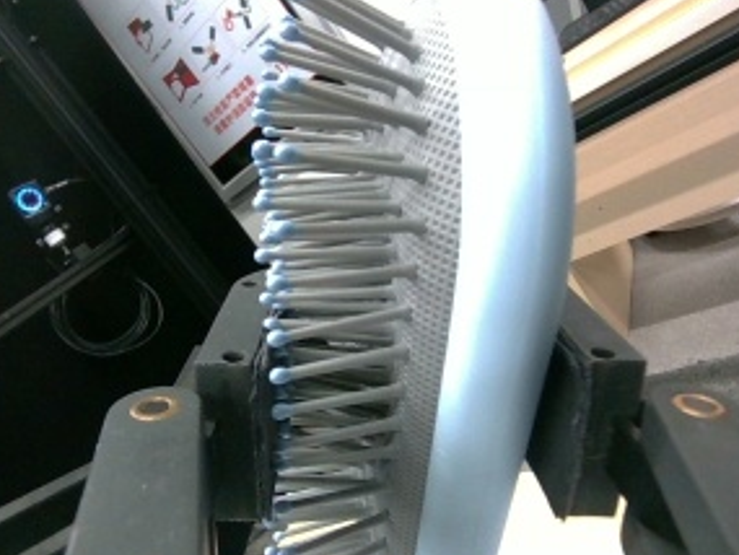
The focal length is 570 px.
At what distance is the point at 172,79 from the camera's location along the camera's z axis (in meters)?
1.506

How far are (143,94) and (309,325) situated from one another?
1.563 metres

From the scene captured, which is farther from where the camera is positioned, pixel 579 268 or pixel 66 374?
pixel 579 268

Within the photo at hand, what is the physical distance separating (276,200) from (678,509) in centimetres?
6.7

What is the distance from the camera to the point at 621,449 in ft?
0.263

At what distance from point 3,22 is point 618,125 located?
4.554ft

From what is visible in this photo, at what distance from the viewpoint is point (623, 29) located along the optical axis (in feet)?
3.733

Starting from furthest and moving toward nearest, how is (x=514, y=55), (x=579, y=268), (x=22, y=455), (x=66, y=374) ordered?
(x=579, y=268) → (x=66, y=374) → (x=22, y=455) → (x=514, y=55)

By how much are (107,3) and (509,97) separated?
1677mm

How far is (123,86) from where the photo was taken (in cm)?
144.3

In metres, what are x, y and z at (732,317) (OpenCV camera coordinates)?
(0.871, 0.097, 1.384)

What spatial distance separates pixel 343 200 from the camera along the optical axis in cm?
8.7

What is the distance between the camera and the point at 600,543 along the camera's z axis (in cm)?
36.7

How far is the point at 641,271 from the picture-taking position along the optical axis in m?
1.773

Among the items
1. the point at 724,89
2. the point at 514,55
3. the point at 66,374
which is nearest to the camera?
the point at 514,55

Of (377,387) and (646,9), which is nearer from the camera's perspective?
(377,387)

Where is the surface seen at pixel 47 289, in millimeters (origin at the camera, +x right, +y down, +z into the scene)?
(-755, 27, 1285)

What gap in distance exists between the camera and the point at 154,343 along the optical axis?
1496mm

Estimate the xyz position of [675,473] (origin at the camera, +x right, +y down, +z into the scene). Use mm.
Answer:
(35, 23, 66)

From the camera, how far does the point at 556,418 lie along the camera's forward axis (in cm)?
8.7

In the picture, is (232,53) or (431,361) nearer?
(431,361)
